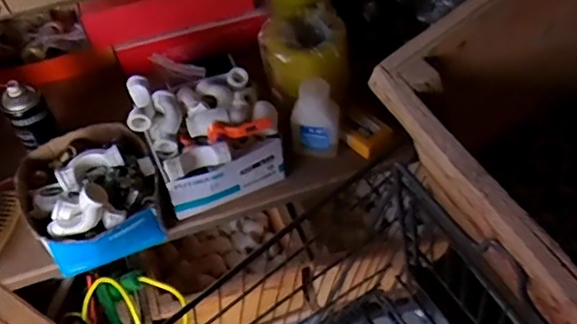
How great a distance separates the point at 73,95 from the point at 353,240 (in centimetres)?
69.0

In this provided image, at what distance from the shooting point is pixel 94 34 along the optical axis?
3.766ft

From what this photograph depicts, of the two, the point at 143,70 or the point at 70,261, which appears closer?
the point at 70,261

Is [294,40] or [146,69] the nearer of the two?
[294,40]

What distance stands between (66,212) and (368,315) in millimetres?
552

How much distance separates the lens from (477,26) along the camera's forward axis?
437mm

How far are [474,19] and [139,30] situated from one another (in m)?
0.88

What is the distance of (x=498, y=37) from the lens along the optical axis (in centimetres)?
46.7

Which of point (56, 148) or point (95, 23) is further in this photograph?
point (95, 23)

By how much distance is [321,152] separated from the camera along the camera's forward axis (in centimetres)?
104.7

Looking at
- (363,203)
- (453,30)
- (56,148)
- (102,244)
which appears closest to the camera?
(453,30)

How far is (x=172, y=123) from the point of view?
36.65 inches

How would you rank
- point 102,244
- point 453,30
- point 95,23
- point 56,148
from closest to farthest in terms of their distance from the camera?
point 453,30 < point 102,244 < point 56,148 < point 95,23

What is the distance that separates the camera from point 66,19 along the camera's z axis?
1221 millimetres

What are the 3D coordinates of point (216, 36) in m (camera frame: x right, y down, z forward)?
(-0.146, -0.254, 1.169)

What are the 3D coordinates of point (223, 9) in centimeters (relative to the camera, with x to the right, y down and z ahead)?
(-13.0, -30.7, 115.9)

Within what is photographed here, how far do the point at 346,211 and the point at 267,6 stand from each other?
48.9 cm

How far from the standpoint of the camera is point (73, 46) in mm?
1185

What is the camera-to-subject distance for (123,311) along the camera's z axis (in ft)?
3.70

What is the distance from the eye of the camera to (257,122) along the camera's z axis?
92.3 centimetres

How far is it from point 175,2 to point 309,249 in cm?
56.2

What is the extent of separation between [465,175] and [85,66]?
1004mm

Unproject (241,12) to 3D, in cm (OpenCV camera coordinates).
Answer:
(-9.5, -30.2, 116.3)
